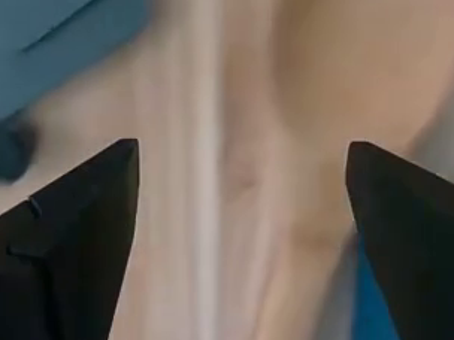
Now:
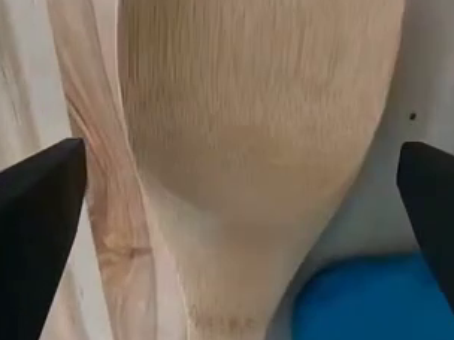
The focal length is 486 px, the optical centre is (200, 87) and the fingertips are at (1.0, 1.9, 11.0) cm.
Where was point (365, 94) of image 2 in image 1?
[436, 75]
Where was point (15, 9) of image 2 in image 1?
out of view
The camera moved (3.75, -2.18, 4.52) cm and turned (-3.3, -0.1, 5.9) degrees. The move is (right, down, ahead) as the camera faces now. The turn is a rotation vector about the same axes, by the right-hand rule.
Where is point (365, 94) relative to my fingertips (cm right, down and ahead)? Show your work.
Match in image 1: (436, 75)
Lens distortion: small
Without the rotation = (436, 75) rotated by (3.3, 0.1, -5.9) degrees = (434, 23)
Parallax in y = 23 − 94 = -71 px
Pixels from centre = 23 − 87 = -64 px
Depth = (focal length × move down − pixels from centre × move ahead) / parallax = (486 × (-2.18) − (-64) × 4.52) / (-71) = (-1059.48 − (-289.28)) / (-71) = -770.2 / (-71) = 10.8 cm
Right of the camera = (x − centre x) × depth / focal length = (365 − 200) × 10.8 / 486 = 3.7 cm
Down from the camera = (y − centre y) × depth / focal length = (94 − 87) × 10.8 / 486 = 0.2 cm
From the fingertips = (right, down, depth) − fingertips = (3.7, 0.2, 10.8) − (1.0, 1.9, 11.0) = (2.7, -1.7, -0.2) cm
Between the fingers? maybe
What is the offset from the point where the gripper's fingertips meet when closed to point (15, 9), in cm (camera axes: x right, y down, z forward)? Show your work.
Match in image 1: out of view, so can't triangulate
Estimated depth ≈ 10.7 cm
Right of the camera = (x − centre x) × depth / focal length = (15 − 200) × 10.7 / 486 = -4.1 cm
Down from the camera = (y − centre y) × depth / focal length = (9 − 87) × 10.7 / 486 = -1.7 cm
From the fingertips = (right, down, depth) − fingertips = (-4.1, -1.7, 10.7) − (1.0, 1.9, 11.0) = (-5.1, -3.6, -0.3) cm
Between the fingers? no
